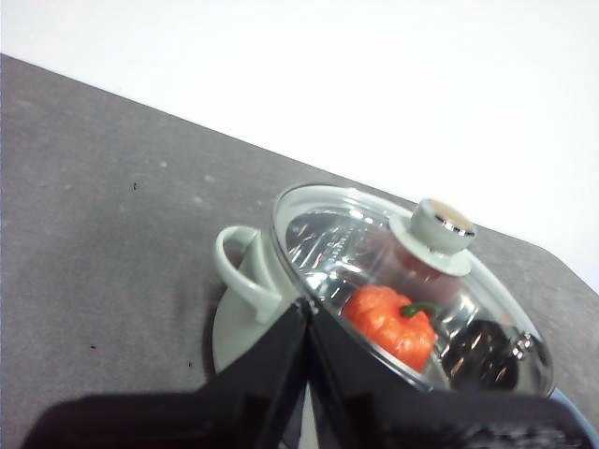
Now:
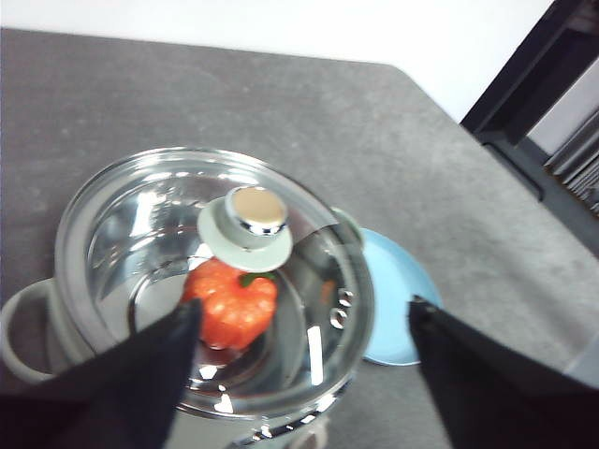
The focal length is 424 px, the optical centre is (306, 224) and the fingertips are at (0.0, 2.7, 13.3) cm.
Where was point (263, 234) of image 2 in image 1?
[453, 231]
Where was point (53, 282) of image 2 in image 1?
[261, 230]
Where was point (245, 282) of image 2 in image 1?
[407, 311]
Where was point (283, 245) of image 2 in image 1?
[463, 263]
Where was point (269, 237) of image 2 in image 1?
[457, 237]
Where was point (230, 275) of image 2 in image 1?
[394, 300]
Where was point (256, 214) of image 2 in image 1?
[449, 214]
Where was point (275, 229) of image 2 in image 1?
[463, 232]
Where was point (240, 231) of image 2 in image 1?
[433, 224]
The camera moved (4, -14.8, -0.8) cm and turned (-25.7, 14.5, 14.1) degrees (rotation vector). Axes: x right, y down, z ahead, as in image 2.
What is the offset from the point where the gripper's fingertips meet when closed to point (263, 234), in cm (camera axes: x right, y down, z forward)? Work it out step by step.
In image 1: (453, 231)
Lens distortion: small
With the camera's turn undone = (453, 231) rotated by (25.7, -14.5, -14.1) degrees = (322, 8)
Parallax in y = 8 - 234 = -226 px
Pixels from centre = 8 - 224 = -216 px
Depth = (focal length · move down - pixels from centre · move ahead) / parallax = (424 · (-14.8) - (-216) · (-0.8)) / (-226) = (-6275.2 - 172.8) / (-226) = -6448 / (-226) = 28.5 cm
Right of the camera = (x - centre x) · depth / focal length = (263 - 306) · 28.5 / 424 = -2.9 cm
Down from the camera = (y - centre y) · depth / focal length = (234 - 224) · 28.5 / 424 = 0.7 cm
From the fingertips = (right, down, depth) - fingertips = (-2.9, 0.7, 28.5) - (0.0, 2.7, 13.3) = (-2.9, -2.0, 15.2) cm
Is that point where the fingertips would close? no
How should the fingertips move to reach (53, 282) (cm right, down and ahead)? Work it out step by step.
In image 1: (261, 230)
Lens distortion: small
With the camera's turn undone = (261, 230) rotated by (25.7, -14.5, -14.1) degrees = (113, 50)
Parallax in y = 50 - 282 = -232 px
Pixels from centre = 50 - 224 = -174 px
Depth = (focal length · move down - pixels from centre · move ahead) / parallax = (424 · (-14.8) - (-174) · (-0.8)) / (-232) = (-6275.2 - 139.2) / (-232) = -6414.4 / (-232) = 27.6 cm
Right of the camera ≈ -16.3 cm
Down from the camera ≈ 3.7 cm
From the fingertips = (right, down, depth) - fingertips = (-16.3, 3.7, 27.6) - (0.0, 2.7, 13.3) = (-16.3, 1.0, 14.3) cm
Is that point where the fingertips would close? no
